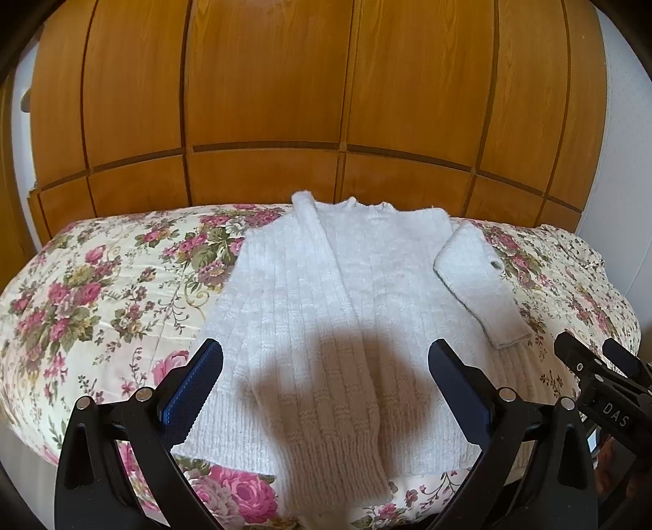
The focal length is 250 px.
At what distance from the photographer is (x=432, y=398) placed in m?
0.20

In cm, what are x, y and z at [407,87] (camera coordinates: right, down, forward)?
(18.9, -43.2, 44.9)

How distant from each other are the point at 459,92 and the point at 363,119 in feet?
0.90

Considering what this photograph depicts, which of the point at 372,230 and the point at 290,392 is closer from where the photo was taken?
the point at 290,392

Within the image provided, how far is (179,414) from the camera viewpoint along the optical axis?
0.06 metres

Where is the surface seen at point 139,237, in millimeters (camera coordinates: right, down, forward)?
(-374, -72, 397)

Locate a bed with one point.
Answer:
(102, 285)

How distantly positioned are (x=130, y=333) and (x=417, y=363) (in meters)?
0.34

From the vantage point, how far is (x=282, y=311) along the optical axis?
0.892ft

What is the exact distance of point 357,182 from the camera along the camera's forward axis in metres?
0.60

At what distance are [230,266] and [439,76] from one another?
0.63 meters

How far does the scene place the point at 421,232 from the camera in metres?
0.46

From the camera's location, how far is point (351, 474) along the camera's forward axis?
14.4 centimetres

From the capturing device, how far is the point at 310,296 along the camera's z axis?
0.29 m

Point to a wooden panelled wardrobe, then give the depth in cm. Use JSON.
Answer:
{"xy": [265, 89], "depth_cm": 43.9}

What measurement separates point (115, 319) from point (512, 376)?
0.51 meters

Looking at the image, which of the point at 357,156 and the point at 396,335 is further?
the point at 357,156

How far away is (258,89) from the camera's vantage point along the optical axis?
436mm

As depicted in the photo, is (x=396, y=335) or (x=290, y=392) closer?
(x=290, y=392)
